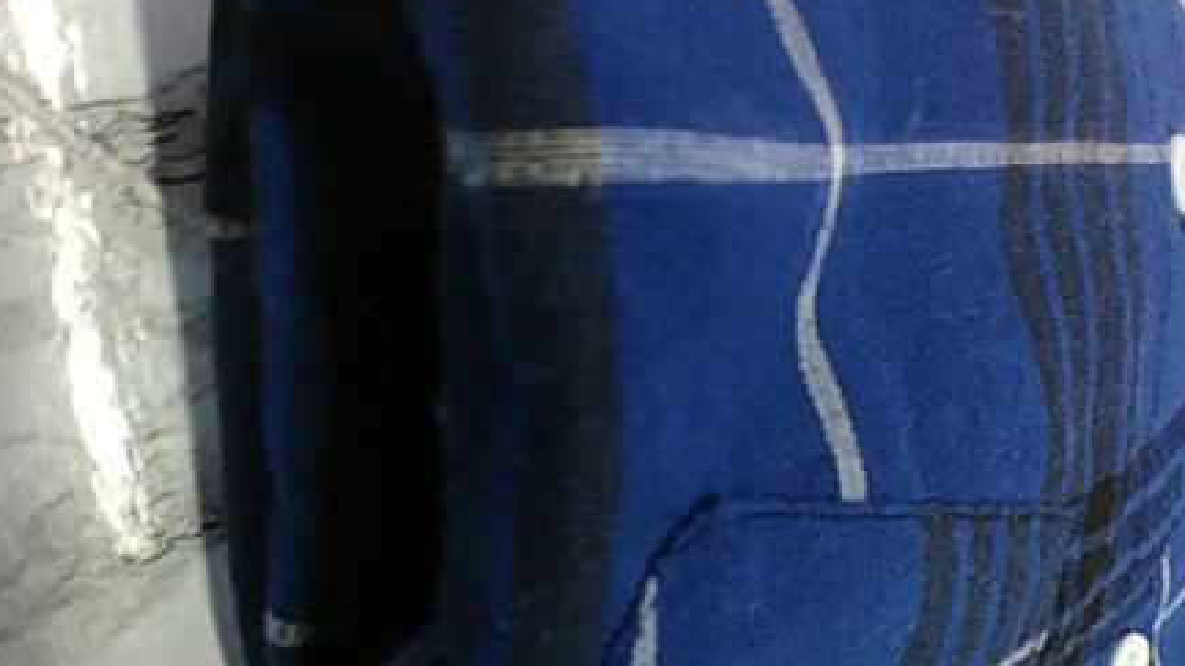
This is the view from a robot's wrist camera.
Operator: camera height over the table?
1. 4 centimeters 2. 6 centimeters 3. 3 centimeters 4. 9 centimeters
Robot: 4
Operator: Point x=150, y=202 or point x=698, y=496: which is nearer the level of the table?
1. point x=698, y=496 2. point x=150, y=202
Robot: 2
